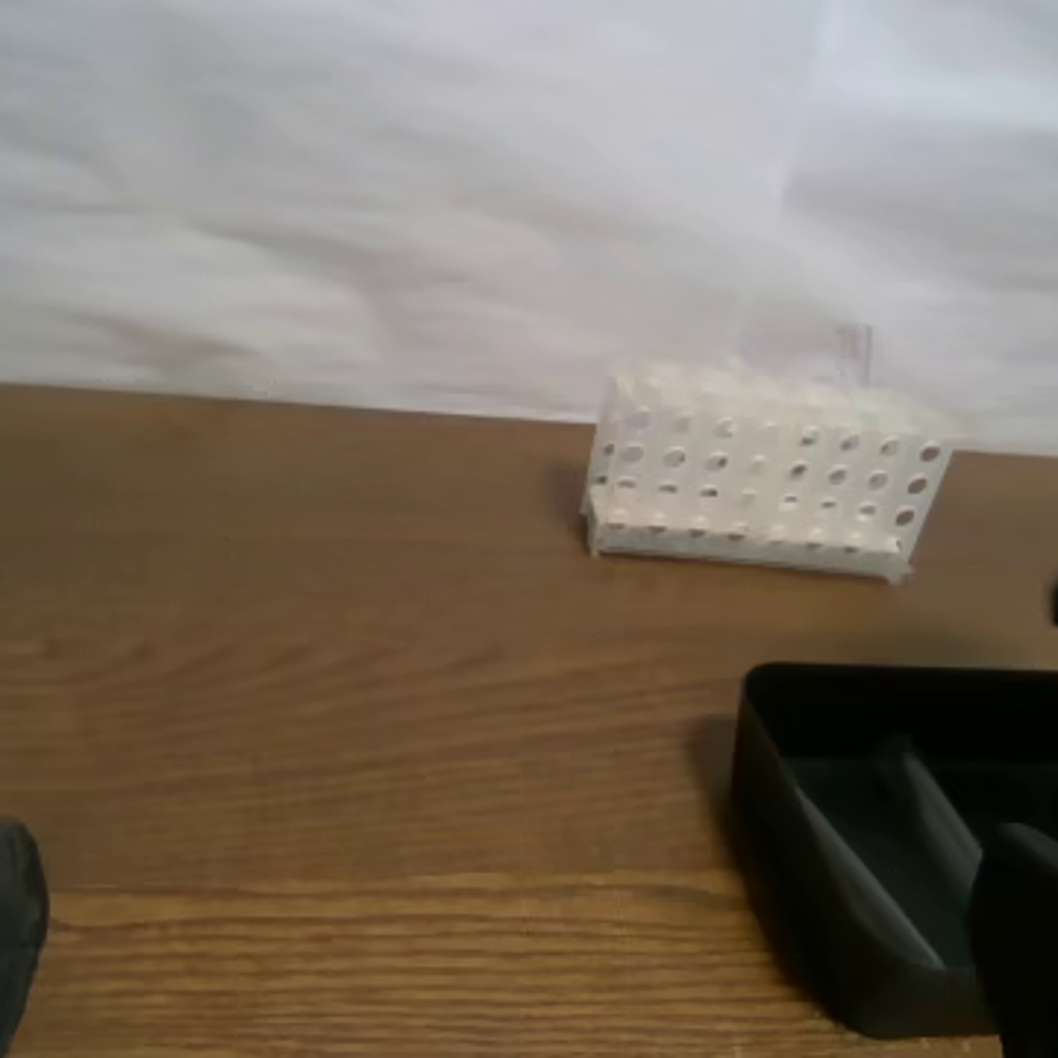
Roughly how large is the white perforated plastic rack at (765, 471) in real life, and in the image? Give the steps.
Actual size ≈ 18.3 cm
Edge pixels: (593, 453), (935, 487)
Size in the image = √((935 − 593)² + (487 − 453)²) = 344 px
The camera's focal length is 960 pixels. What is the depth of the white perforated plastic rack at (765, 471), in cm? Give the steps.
Depth = focal length × actual size / size in the image = 960 × 18.3 / 344 = 51.1 cm
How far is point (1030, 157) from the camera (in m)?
0.610
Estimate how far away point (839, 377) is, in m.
0.672
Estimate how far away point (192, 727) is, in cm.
36.2
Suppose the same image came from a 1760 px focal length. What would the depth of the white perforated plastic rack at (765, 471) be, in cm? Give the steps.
Depth = focal length × actual size / size in the image = 1760 × 18.3 / 344 = 93.6 cm
